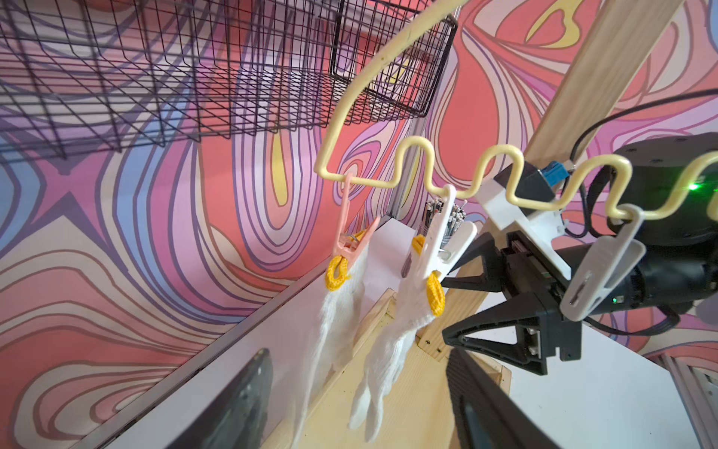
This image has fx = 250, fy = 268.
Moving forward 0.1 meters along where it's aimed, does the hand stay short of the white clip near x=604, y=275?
No.

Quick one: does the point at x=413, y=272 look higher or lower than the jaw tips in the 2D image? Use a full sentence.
In the 2D image, the point at x=413, y=272 appears higher than the jaw tips.

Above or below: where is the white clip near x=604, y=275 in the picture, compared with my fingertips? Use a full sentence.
The white clip near x=604, y=275 appears above the fingertips in the picture.

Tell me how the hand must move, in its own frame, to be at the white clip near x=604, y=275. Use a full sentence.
In the end effector's own frame, reaching the white clip near x=604, y=275 takes a move of 0.18 meters to the right, 0.03 meters down and 0.08 meters forward.

